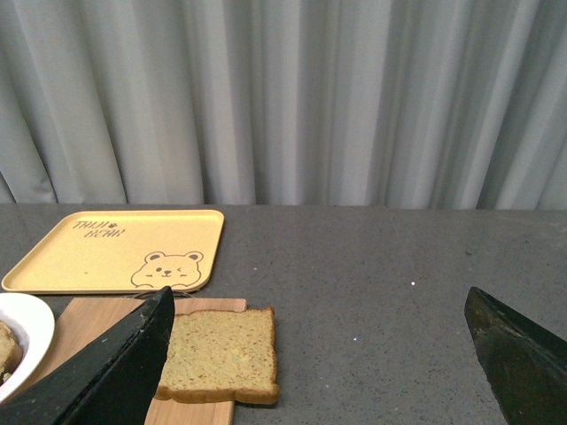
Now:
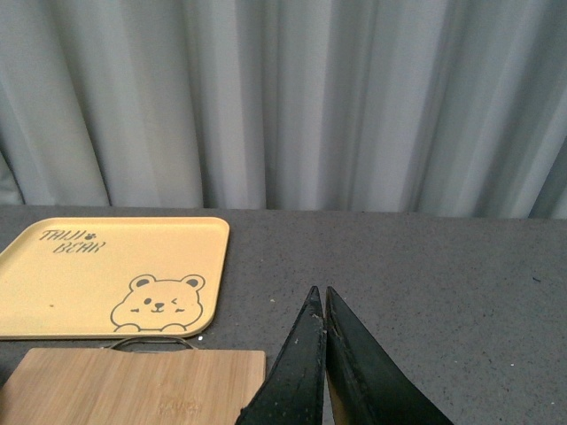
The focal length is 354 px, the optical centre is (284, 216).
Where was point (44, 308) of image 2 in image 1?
[80, 275]
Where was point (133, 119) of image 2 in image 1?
[147, 132]
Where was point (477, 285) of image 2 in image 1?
[420, 258]
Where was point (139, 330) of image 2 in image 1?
[153, 288]
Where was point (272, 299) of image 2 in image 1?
[255, 268]
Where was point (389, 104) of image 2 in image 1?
[351, 117]
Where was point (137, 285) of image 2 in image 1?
[151, 259]
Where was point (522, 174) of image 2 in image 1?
[466, 172]
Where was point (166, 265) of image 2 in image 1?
[173, 245]
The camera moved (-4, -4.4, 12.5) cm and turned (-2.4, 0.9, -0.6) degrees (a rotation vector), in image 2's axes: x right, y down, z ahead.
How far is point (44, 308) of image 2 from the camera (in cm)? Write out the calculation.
Match in image 1: (80, 275)
Lens distortion: small
Without the rotation = (80, 275) rotated by (2.4, -0.9, 0.6) degrees = (73, 258)
Parallax in y = 258 - 308 = -50 px
Pixels from centre = 258 - 216 = 42 px
Depth = (focal length * move down - pixels from centre * move ahead) / parallax = (354 * (-4.4) - 42 * 12.5) / (-50) = (-1557.6 - 525) / (-50) = -2082.6 / (-50) = 41.7 cm
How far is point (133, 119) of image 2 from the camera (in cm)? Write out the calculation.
Match in image 1: (147, 132)
Lens distortion: small
Without the rotation = (147, 132) rotated by (2.4, -0.9, 0.6) degrees = (140, 114)
Parallax in x = 140 - 133 = 7 px, too small to triangulate
Depth by eye: about 52.4 cm
